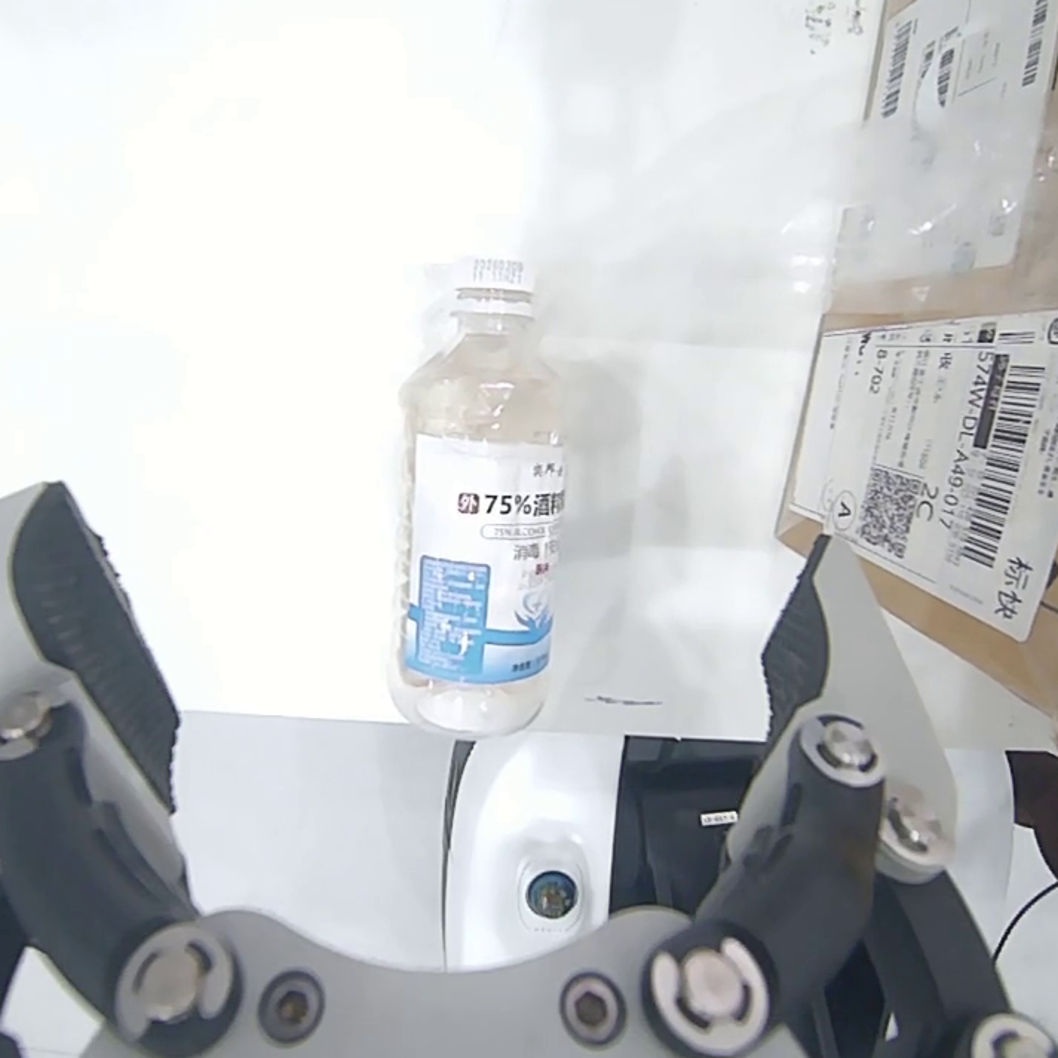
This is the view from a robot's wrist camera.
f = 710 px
(1) Before I pick it up, is the blue-and-white label at (484, 520) wider than 3 cm? Format: JSON
Solution: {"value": true}
(2) How long is the blue-and-white label at (484, 520) in reality, in centimeters? Format: JSON
Solution: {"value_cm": 8.9}
(3) The blue-and-white label at (484, 520) — depth, in centimeters? Format: JSON
Solution: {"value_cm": 25.1}
